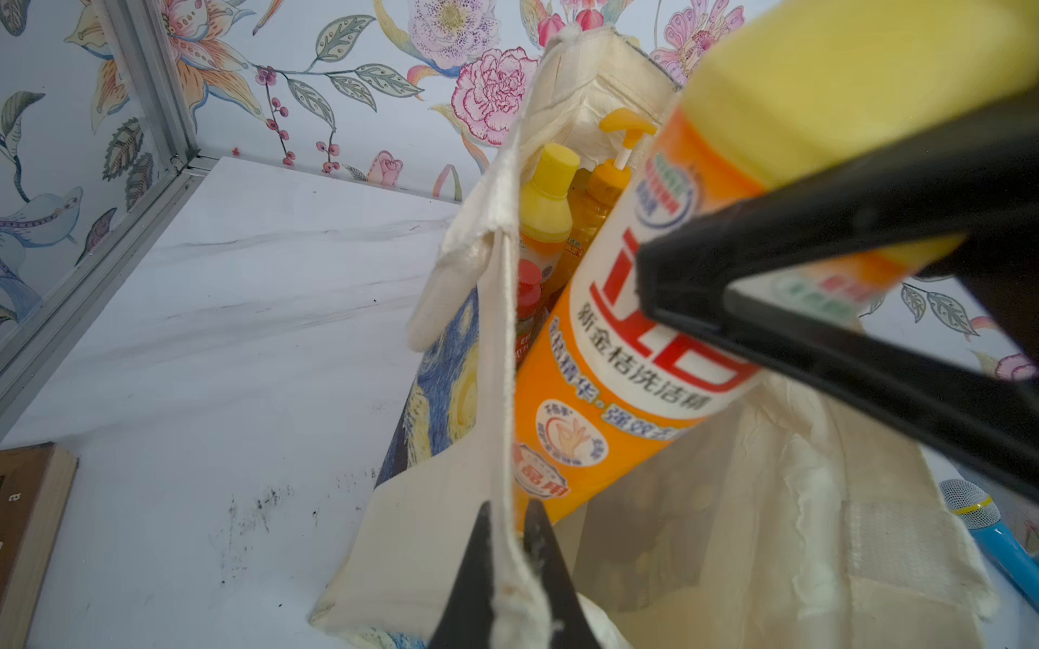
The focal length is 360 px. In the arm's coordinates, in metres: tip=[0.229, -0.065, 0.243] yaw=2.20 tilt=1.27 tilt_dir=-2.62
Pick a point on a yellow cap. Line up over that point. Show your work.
Yellow cap: at (557, 165)
Where the gripper would land: (413, 635)
Error right in the image ≈ 0.031 m
Error up in the image ≈ 0.209 m
Image right, in the arm's axes = (cos(yaw), sin(yaw)) = (cos(2.20), sin(2.20)) = (-0.589, 0.808)
Image up, in the arm's axes = (-sin(yaw), cos(yaw)) = (-0.808, -0.589)
Move = error right × image right + error up × image up = 0.031 × (-0.589, 0.808) + 0.209 × (-0.808, -0.589) = (-0.187, -0.098) m
Target = tip + move = (0.229, -0.065) + (-0.187, -0.098) = (0.042, -0.163) m
Length of the move = √((-0.187)² + (-0.098)²) = 0.211 m
Lined up before moving (within 0.02 m)? 0.211 ≥ 0.02, so no
